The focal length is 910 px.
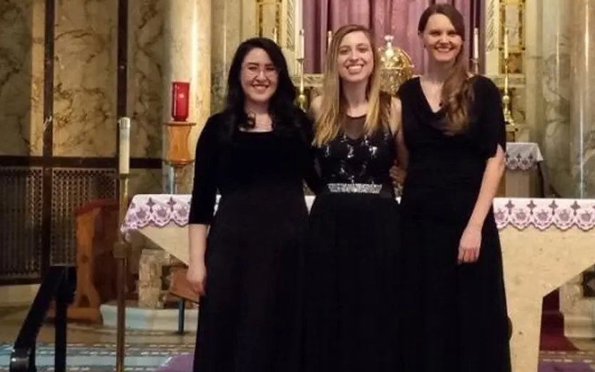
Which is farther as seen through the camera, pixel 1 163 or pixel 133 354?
pixel 1 163

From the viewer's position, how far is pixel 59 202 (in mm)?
11098

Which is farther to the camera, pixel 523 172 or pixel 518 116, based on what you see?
pixel 518 116

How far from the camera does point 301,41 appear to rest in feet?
35.2

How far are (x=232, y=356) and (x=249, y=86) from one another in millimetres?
1003

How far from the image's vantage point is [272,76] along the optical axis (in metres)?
3.41

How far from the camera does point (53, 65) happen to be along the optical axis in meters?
11.1

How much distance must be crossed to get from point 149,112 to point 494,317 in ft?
28.1

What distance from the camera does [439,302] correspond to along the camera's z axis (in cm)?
345

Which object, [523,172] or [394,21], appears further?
[394,21]

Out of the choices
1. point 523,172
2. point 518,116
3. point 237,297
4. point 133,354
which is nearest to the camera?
point 237,297

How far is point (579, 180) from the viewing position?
926 centimetres

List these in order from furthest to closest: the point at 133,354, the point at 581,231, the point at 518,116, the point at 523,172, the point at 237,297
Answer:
the point at 518,116, the point at 523,172, the point at 133,354, the point at 581,231, the point at 237,297

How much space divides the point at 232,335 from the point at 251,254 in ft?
1.04

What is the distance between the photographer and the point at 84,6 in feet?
37.1

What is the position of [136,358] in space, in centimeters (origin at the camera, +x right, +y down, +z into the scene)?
(-120, 129, 679)

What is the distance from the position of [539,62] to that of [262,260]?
7887 mm

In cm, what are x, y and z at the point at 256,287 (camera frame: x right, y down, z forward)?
(-15, 37, 332)

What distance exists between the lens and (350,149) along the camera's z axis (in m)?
3.36

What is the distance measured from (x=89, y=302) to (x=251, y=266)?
5939 millimetres

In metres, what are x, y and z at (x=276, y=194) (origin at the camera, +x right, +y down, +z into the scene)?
(-0.08, 0.03, 3.37)

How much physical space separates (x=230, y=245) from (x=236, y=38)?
7.53 meters

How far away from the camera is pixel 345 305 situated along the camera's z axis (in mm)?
3329
